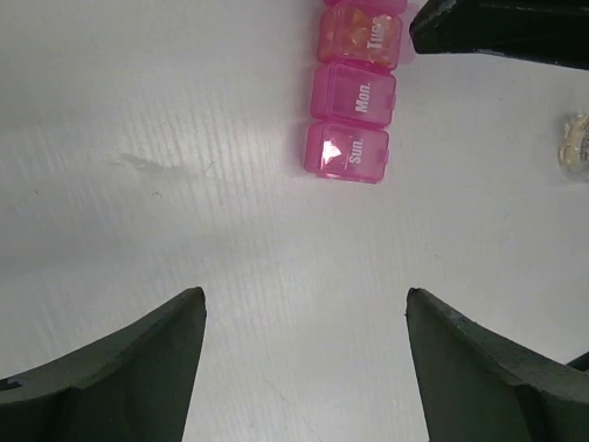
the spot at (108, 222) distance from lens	0.211 m
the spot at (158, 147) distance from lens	0.216 m
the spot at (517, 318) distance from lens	0.339 m
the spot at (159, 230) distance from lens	0.221 m
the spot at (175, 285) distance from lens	0.228 m
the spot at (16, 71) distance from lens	0.190 m
